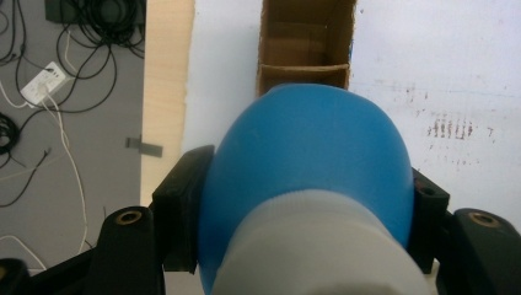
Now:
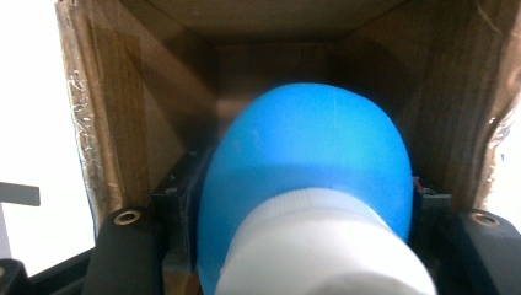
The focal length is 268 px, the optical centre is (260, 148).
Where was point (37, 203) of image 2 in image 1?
[160, 156]
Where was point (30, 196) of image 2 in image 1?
[157, 151]
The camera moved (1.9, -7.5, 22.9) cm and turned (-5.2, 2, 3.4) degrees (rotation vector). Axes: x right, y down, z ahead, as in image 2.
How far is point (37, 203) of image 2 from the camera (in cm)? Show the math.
Same point in image 1: (160, 156)
Lens distortion: small
With the camera's turn undone = (160, 156) rotated by (5.2, -2, -3.4) degrees = (149, 138)
Disparity in x = 149 - 37 = 112 px
Pixels from centre = 149 - 260 = -111 px
Depth = (focal length · move right - pixels from centre · move ahead) / disparity = (268 · 1.9 - (-111) · 22.9) / 112 = (509.2 - (-2541.9)) / 112 = 3051.1 / 112 = 27.2 cm
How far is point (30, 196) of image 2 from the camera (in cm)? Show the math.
Same point in image 1: (157, 151)
Lens distortion: small
With the camera's turn undone = (157, 151) rotated by (5.2, -2, -3.4) degrees = (146, 133)
Disparity in x = 146 - 30 = 116 px
Pixels from centre = 146 - 260 = -114 px
Depth = (focal length · move right - pixels from centre · move ahead) / disparity = (268 · 1.9 - (-114) · 22.9) / 116 = (509.2 - (-2610.6)) / 116 = 3119.8 / 116 = 26.9 cm
